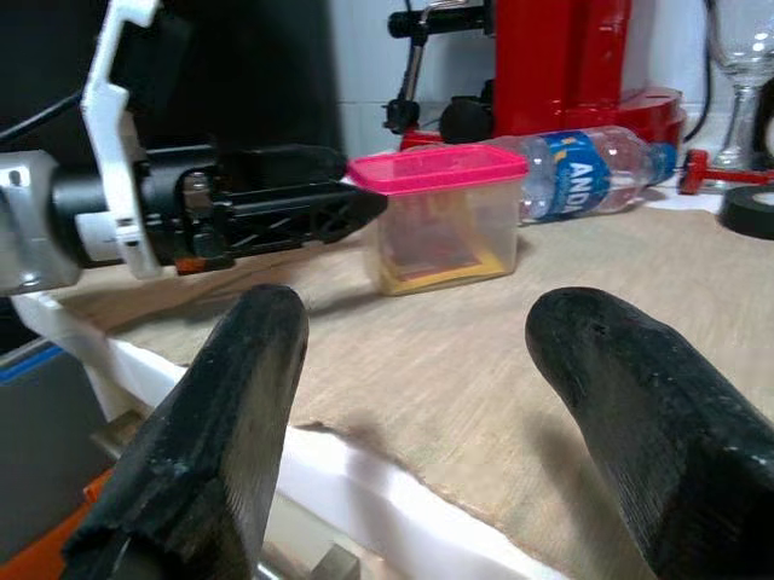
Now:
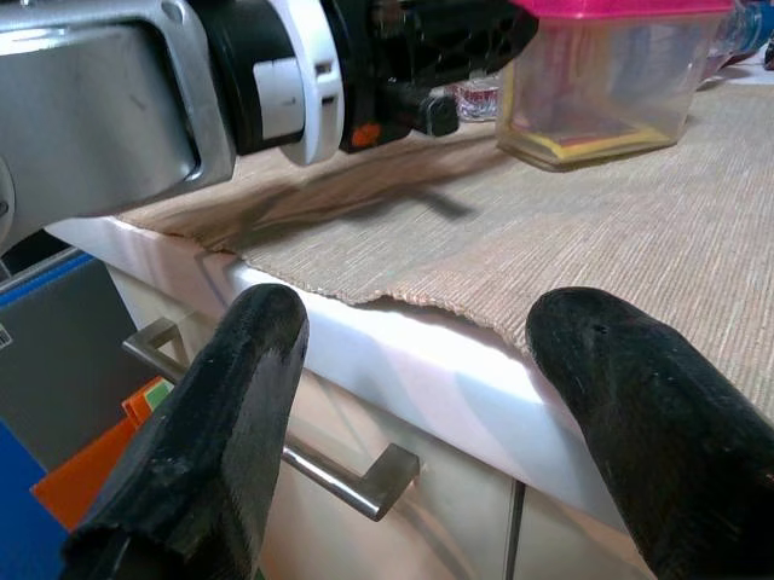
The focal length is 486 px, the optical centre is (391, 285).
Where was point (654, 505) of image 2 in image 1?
on the gripper
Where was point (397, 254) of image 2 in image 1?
[337, 375]
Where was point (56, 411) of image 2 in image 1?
[14, 501]
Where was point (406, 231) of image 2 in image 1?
[349, 351]
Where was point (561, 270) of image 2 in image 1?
[470, 396]
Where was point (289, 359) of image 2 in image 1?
on the gripper
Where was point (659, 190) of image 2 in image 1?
hidden
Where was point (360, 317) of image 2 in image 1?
[300, 436]
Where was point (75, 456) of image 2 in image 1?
[29, 549]
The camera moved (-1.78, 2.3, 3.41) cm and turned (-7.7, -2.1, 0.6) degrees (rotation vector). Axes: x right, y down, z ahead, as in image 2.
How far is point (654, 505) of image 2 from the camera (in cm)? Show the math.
Same point in image 1: it moves with the camera, so can't triangulate
Depth by eye ~ 6.8 cm
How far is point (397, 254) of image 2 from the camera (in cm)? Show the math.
Same point in image 1: (337, 375)
Lens distortion: small
Without the rotation = (337, 375) rotated by (7.7, 2.1, -0.6) degrees = (356, 309)
Disparity in y = 309 - 254 = 55 px
Pixels from centre = 309 - 285 = 24 px
Depth = (focal length * move down - pixels from centre * move ahead) / disparity = (486 * 2.3 - 24 * 3.41) / 55 = (1117.8 - 81.84) / 55 = 1035.96 / 55 = 18.8 cm
